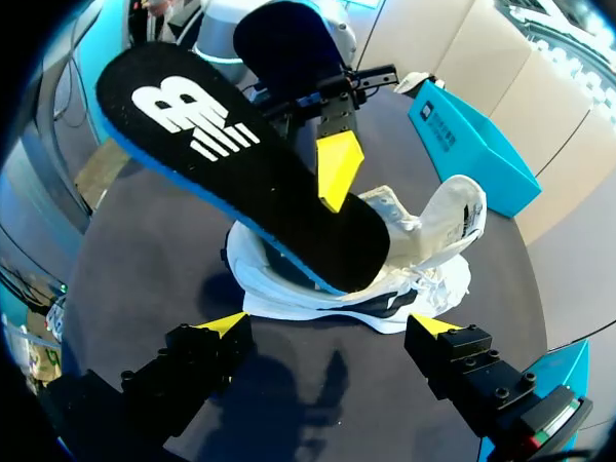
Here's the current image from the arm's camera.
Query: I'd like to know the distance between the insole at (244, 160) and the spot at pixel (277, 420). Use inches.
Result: 8.9 in
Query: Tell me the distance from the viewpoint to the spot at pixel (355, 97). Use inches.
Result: 5.3 in
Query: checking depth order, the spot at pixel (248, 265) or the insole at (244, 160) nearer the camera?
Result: the insole at (244, 160)
